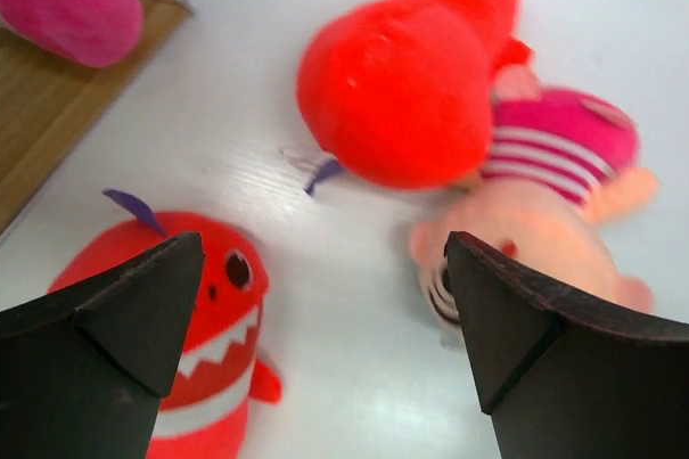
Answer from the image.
In reach or out of reach: with a 8 cm straight-line reach from the fingertips, is the round red plush @ (401, 100) within reach? Answer in JSON.
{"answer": false}
Is the striped doll @ (543, 198) to the right of the fingers? Answer in JSON.
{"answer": true}
On the screen, to get to the round red plush @ (401, 100), which vertical direction does the striped doll @ (543, 198) need to take? Answer in JSON.
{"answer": "up"}
